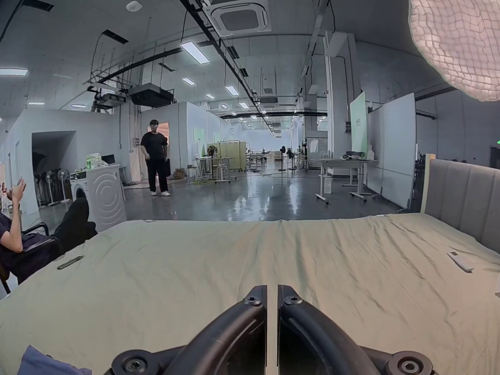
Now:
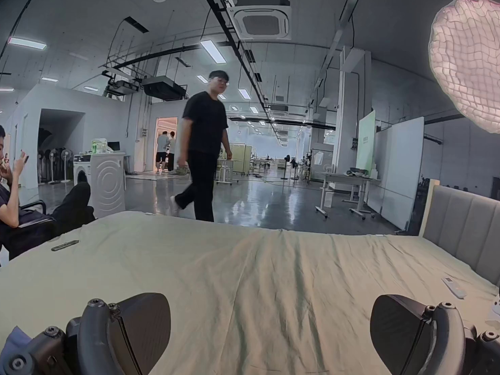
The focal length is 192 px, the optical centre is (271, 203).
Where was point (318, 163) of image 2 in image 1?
[314, 150]
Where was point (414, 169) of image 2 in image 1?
[410, 146]
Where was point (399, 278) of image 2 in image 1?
[403, 257]
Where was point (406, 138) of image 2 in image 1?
[398, 116]
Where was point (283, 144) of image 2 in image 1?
[277, 135]
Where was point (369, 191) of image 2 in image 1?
[368, 172]
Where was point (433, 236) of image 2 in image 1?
[434, 211]
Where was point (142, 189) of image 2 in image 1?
[142, 198]
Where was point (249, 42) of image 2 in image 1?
[230, 38]
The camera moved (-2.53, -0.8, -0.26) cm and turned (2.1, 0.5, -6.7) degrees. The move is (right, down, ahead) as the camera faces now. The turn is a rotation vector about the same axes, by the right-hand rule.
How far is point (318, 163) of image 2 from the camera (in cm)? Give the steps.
Same point in image 1: (314, 150)
Lens distortion: small
Corrected for the turn = (314, 150) rotated by (-2.1, -0.5, 6.7) degrees = (317, 163)
Parallax in x = 317 − 318 = -1 px, too small to triangulate
Depth ≈ 670.4 cm
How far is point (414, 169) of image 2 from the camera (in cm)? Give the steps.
Same point in image 1: (410, 146)
Lens distortion: too large to triangulate
Depth ≈ 229.1 cm
